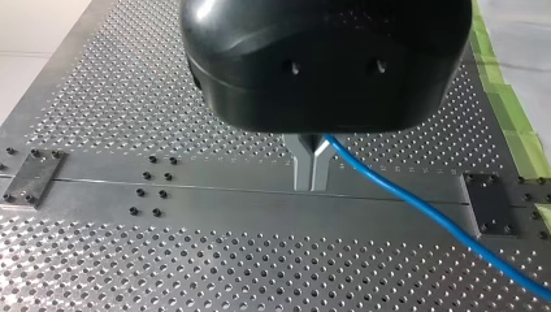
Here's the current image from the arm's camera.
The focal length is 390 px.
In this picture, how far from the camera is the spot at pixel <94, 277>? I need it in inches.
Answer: 18.3 inches.
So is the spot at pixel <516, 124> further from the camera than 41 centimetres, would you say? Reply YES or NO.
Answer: YES.
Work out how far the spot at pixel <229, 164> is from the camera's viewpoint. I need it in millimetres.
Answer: 574 millimetres.
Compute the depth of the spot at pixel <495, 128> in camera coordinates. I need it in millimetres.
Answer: 629 millimetres.
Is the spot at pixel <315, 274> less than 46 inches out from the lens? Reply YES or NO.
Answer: YES.
